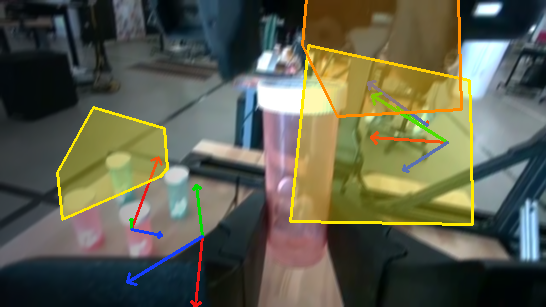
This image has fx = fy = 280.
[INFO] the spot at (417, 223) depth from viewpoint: 0.61 m
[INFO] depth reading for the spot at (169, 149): 2.48 m
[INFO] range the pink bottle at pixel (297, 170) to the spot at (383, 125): 3.11 m
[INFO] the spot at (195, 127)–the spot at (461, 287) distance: 3.02 m
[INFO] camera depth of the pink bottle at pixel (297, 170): 0.09 m
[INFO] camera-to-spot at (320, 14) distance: 0.15 m
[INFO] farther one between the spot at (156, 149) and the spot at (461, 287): the spot at (156, 149)
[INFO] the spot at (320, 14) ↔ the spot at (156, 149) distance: 2.54 m
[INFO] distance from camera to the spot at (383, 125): 2.96 m
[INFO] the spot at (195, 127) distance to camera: 2.92 m
